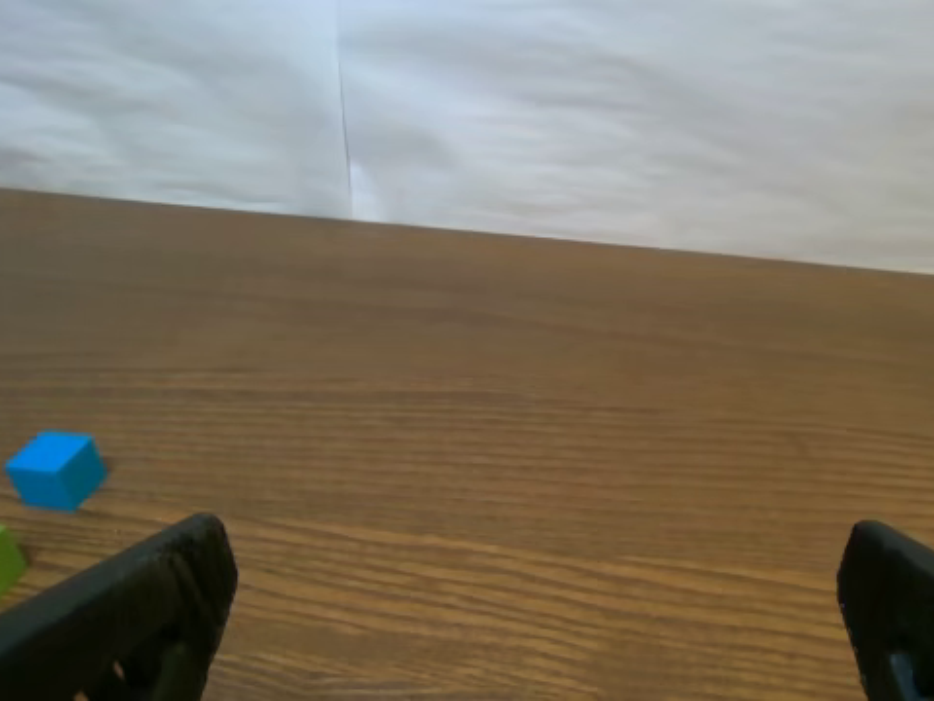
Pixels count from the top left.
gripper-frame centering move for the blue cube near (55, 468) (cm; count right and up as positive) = [-22.9, -11.5]
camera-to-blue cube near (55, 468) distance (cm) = 30.0
